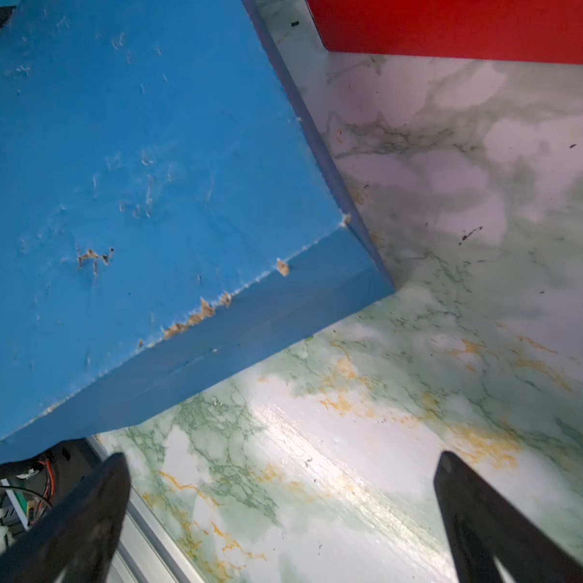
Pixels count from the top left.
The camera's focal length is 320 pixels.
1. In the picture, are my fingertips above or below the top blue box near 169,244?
below
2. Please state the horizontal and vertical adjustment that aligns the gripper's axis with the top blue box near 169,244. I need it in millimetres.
left: 43 millimetres and up: 43 millimetres
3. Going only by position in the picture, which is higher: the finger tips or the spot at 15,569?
the finger tips
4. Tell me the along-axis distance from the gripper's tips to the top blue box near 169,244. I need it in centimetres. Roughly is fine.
6 centimetres
